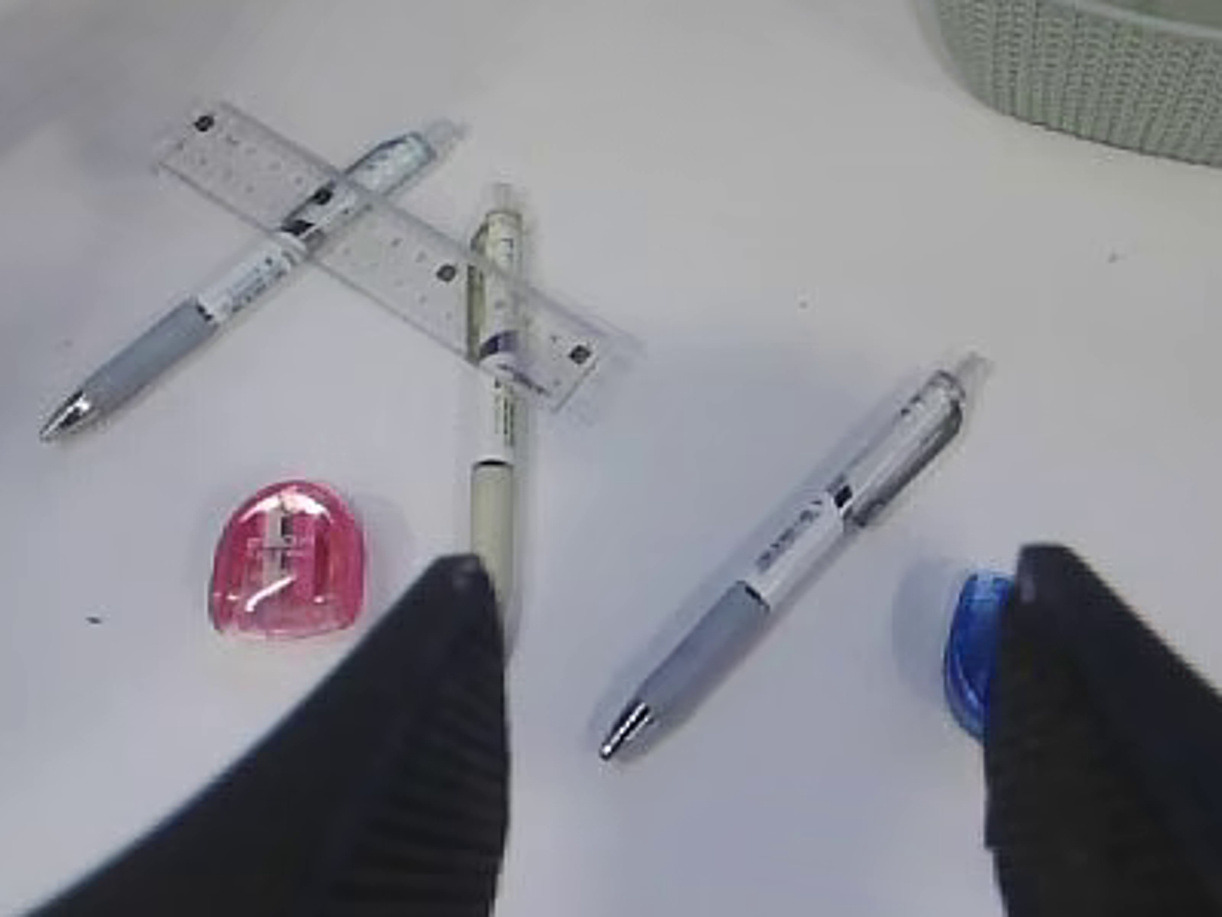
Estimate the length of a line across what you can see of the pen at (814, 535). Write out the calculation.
Physical span: about 15.2 cm
Edge pixels: (602, 755), (982, 362)
Apparent span = sqrt((982 - 602)^2 + (755 - 362)^2) = 547 px
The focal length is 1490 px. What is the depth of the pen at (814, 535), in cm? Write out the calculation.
Distance = focal length * physical span / apparent span = 1490 * 15.2 / 547 = 41.4 cm
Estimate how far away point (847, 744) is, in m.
0.38
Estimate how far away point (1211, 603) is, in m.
0.40
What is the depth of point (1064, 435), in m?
0.42
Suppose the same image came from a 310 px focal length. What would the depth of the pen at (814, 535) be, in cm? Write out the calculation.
Distance = focal length * physical span / apparent span = 310 * 15.2 / 547 = 8.6 cm
